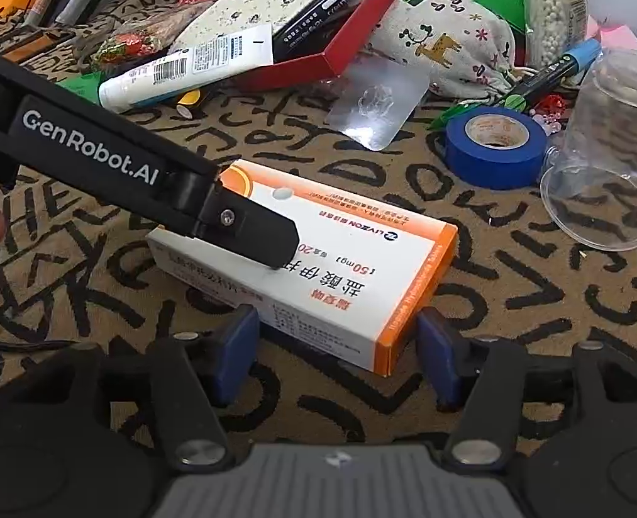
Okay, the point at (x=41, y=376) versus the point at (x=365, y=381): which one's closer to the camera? the point at (x=41, y=376)
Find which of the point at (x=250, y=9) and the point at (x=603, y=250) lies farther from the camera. the point at (x=250, y=9)
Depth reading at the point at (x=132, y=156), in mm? about 98mm
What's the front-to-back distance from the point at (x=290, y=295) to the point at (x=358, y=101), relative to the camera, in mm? about 126mm
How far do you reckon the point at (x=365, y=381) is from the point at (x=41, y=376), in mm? about 105mm
